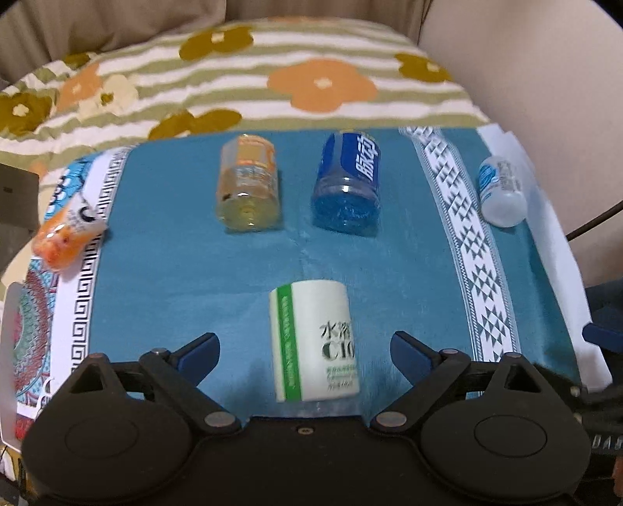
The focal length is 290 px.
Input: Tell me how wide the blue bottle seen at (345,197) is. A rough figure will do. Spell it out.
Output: six centimetres
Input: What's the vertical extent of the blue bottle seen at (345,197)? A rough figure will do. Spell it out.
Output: six centimetres
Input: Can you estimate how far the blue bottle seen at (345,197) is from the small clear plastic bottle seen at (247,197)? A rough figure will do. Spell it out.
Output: eight centimetres
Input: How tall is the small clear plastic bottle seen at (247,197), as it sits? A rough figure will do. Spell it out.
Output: six centimetres
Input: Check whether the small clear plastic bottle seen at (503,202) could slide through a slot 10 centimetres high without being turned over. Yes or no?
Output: yes
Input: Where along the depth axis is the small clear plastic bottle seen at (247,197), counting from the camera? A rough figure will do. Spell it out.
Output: twenty-four centimetres
